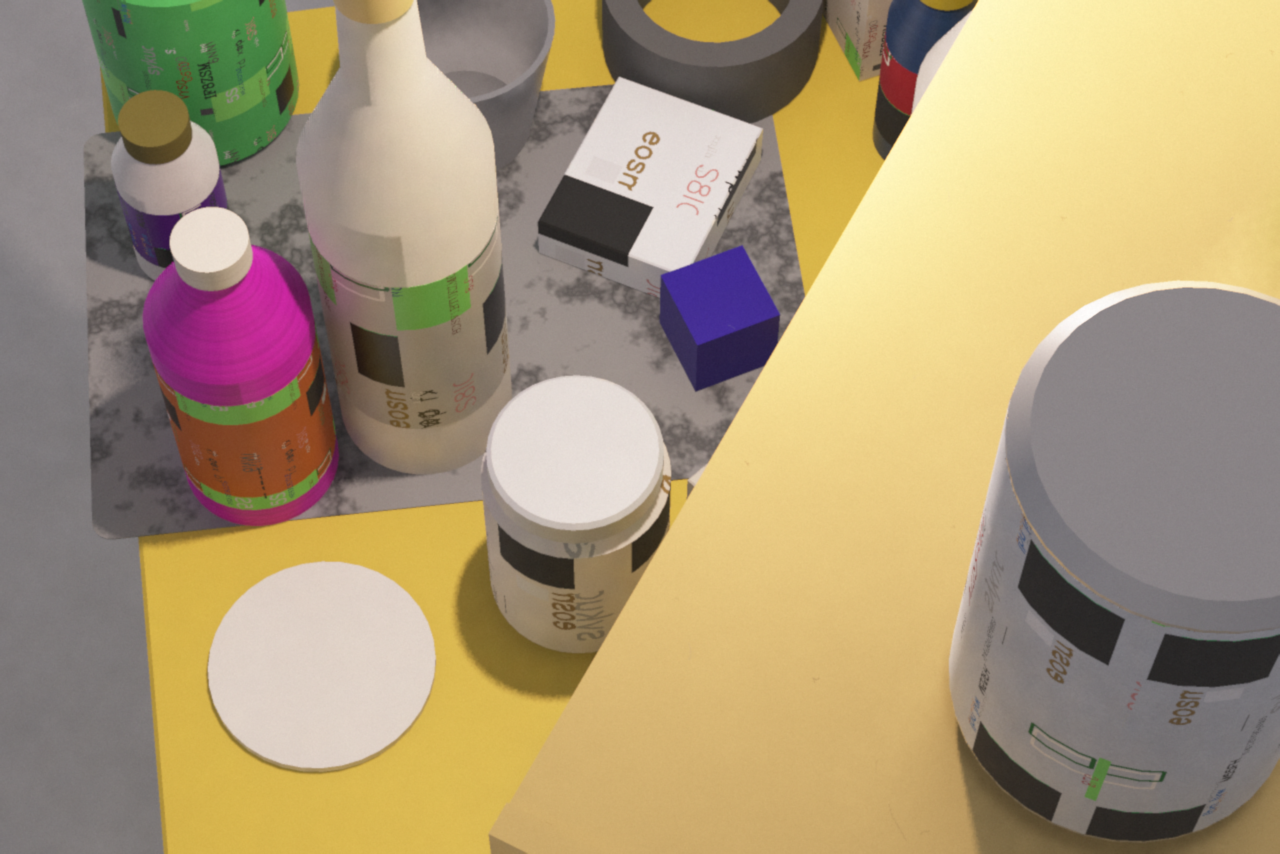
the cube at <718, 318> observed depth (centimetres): 117.2
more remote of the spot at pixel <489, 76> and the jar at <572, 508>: spot at pixel <489, 76>
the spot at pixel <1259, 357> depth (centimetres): 50.1
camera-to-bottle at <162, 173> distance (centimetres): 116.1
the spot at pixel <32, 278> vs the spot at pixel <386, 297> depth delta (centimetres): 97.9
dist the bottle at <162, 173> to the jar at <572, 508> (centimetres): 25.6
